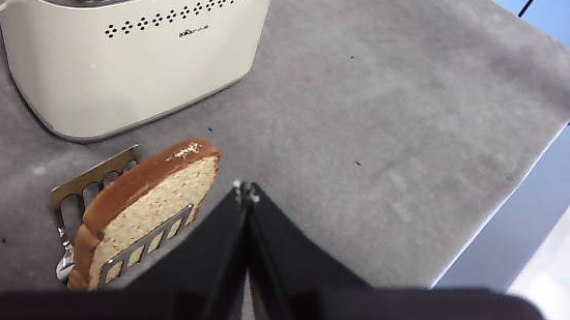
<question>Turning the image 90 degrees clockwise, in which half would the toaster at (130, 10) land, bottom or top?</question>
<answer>top</answer>
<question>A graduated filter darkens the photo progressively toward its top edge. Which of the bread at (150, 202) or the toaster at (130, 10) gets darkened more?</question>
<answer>the toaster</answer>
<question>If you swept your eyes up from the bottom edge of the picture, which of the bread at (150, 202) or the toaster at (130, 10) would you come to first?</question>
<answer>the bread</answer>
